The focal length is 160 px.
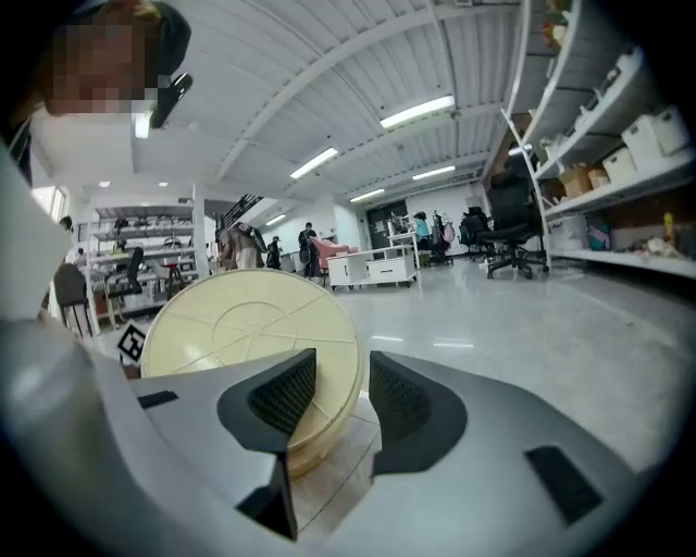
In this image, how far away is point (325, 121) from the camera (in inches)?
92.50

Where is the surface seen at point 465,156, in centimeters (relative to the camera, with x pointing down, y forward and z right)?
(-339.8, 356.2, 357.4)

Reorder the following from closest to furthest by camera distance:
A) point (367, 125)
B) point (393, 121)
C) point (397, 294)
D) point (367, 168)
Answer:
point (397, 294), point (393, 121), point (367, 125), point (367, 168)

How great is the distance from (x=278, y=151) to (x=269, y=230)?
11.174 ft

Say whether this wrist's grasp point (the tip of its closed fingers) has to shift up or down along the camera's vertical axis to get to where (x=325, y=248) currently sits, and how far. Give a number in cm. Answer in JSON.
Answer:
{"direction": "up", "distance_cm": 42.8}

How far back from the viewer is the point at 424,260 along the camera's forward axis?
12.382 feet

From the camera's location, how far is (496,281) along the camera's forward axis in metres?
1.190

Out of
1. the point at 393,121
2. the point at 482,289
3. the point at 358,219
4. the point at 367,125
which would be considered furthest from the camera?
the point at 358,219

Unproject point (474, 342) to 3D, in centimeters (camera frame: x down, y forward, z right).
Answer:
(27.1, 50.4, 50.1)

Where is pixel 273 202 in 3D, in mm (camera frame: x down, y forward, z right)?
(-2298, 5007, -2361)

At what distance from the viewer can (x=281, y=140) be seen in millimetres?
2642

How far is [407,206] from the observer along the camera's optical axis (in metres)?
5.448

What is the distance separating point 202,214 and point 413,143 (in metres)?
5.083

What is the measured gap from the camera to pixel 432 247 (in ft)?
10.978

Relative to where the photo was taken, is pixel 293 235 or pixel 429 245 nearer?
pixel 429 245

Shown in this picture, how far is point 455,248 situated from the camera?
5.402 metres

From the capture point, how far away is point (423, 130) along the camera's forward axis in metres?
2.537

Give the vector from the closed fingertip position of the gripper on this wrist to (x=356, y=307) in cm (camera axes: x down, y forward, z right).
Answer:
(22.9, 116.9, 10.0)

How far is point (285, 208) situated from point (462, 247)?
6663 millimetres

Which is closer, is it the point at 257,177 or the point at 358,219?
the point at 257,177

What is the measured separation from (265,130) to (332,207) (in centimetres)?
309.5

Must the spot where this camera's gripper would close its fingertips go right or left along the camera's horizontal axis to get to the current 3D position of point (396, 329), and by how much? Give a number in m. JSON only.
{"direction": "right", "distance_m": 0.266}

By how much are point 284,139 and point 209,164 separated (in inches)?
70.67

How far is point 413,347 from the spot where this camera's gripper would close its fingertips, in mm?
600

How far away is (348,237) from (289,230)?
2.198m

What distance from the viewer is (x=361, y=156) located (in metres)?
3.367

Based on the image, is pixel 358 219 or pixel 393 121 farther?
pixel 358 219
